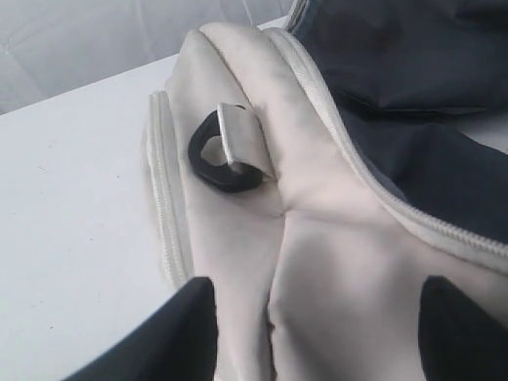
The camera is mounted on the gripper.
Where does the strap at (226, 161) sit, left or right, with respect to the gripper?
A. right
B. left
B. left
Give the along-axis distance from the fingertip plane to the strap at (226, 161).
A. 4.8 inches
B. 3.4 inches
B. 3.4 inches
